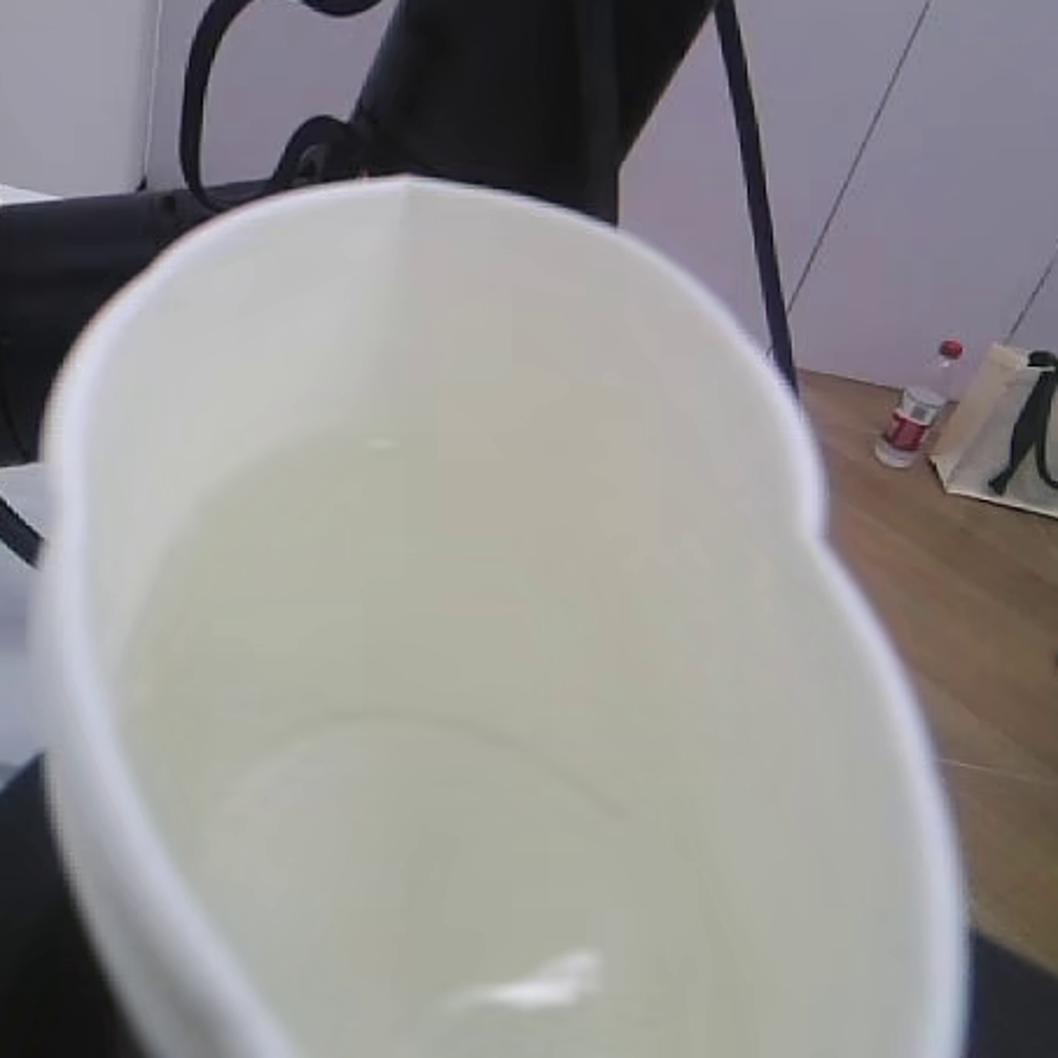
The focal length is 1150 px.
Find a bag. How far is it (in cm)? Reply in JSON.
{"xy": [1024, 444], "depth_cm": 196.2}
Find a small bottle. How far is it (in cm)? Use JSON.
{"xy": [900, 444], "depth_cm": 203.1}
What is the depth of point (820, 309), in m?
2.145
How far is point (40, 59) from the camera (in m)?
1.354
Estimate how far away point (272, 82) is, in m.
1.892
